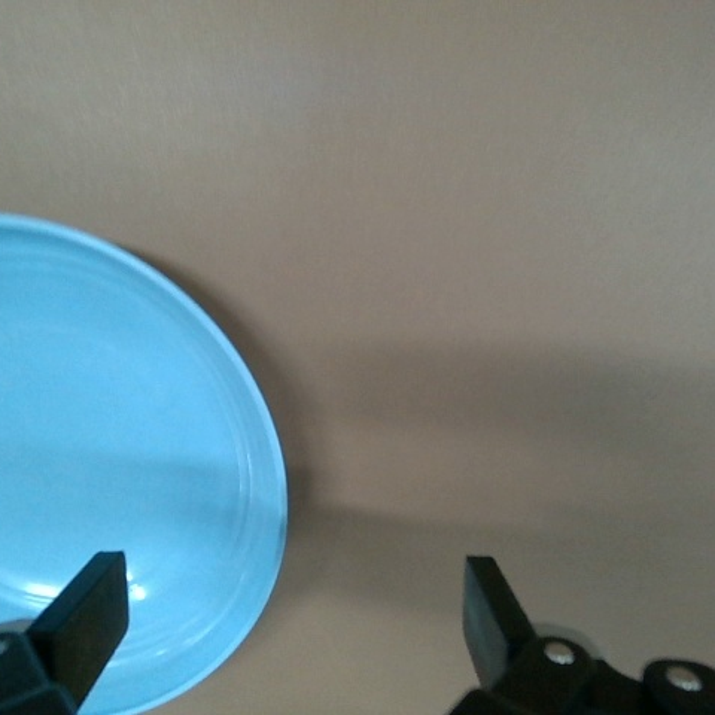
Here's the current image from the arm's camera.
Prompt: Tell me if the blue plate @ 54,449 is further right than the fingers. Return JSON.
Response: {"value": false}

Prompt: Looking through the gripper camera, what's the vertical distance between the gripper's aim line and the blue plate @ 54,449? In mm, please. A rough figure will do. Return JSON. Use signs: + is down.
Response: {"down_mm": -18}

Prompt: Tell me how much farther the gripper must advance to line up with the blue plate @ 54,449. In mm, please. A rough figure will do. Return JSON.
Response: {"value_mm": 63}

